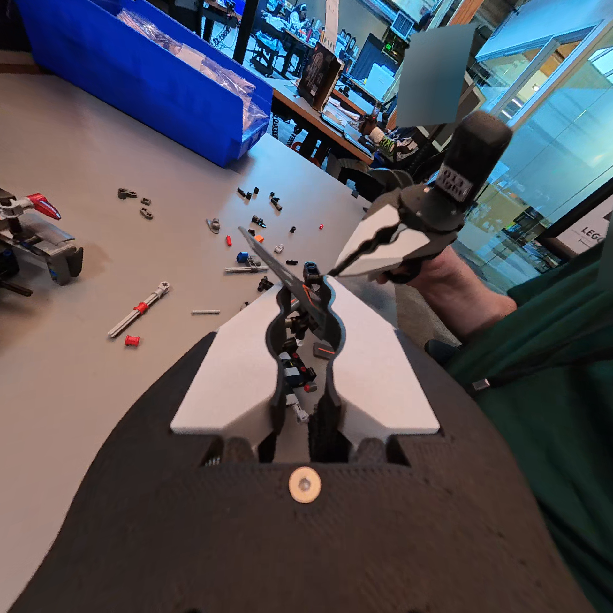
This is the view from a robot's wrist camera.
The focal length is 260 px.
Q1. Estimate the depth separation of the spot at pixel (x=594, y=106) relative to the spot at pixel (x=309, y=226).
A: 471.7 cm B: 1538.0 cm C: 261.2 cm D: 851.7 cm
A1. C

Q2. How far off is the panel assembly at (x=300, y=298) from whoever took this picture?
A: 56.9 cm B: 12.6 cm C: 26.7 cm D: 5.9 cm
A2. B

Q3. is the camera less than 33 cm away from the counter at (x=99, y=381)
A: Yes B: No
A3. A

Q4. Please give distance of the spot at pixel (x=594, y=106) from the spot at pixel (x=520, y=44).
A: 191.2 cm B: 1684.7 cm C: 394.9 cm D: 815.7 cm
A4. A

